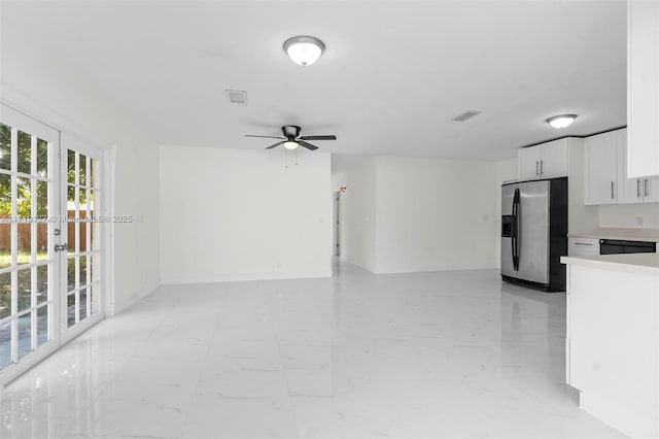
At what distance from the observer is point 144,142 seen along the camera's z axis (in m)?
5.22

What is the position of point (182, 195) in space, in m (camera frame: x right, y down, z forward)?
(-2.52, -0.42, 6.15)

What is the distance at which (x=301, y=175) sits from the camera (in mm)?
6676

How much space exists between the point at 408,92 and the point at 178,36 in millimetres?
2155

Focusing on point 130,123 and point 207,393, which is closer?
point 207,393

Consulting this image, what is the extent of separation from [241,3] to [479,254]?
704 centimetres

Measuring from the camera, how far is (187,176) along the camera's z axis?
6.17 m

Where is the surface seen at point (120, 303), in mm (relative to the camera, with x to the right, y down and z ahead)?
(-2515, 1012, 4324)

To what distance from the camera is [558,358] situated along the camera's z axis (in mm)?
2879

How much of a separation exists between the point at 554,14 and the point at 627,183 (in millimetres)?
3961

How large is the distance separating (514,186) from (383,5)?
4.84m

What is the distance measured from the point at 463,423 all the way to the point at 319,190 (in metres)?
5.16

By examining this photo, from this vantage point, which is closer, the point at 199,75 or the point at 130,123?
the point at 199,75

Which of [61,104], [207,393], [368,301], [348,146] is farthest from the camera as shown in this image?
[348,146]

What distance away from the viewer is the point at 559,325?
3.78 metres

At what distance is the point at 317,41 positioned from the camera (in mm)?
2539

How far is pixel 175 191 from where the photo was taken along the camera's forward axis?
6121mm

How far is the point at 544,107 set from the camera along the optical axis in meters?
4.08

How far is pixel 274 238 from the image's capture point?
6574mm

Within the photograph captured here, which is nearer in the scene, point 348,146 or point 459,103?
point 459,103

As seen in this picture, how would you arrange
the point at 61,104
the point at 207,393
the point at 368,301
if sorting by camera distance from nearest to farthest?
the point at 207,393 → the point at 61,104 → the point at 368,301

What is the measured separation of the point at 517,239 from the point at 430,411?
4.64 metres

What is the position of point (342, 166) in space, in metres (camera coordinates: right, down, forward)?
(0.31, -1.26, 8.52)
